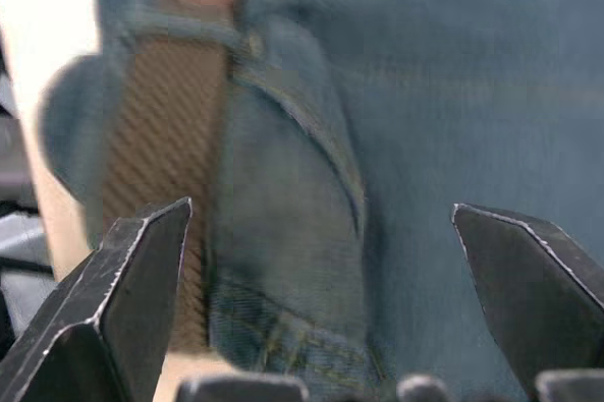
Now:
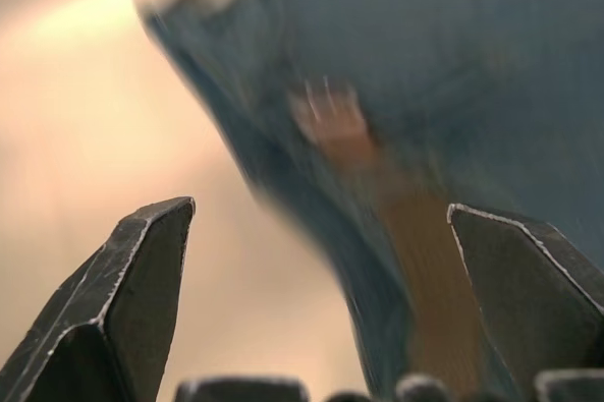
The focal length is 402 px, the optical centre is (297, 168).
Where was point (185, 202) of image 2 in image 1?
on the gripper
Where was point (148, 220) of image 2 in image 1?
on the gripper
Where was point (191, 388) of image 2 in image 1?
on the gripper
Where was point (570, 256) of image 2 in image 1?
on the gripper
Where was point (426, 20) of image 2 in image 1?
out of view
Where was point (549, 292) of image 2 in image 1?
on the gripper
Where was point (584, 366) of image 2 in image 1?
on the gripper
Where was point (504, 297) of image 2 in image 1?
on the gripper
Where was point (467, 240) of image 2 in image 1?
on the gripper
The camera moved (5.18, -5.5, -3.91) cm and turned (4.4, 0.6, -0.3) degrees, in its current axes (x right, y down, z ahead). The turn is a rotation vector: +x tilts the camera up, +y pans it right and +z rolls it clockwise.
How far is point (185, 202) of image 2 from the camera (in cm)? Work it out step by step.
Match in image 1: it moves with the camera, so can't triangulate
Estimated depth ≈ 10.0 cm
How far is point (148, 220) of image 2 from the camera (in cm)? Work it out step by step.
Match in image 1: it moves with the camera, so can't triangulate
Estimated depth ≈ 7.8 cm
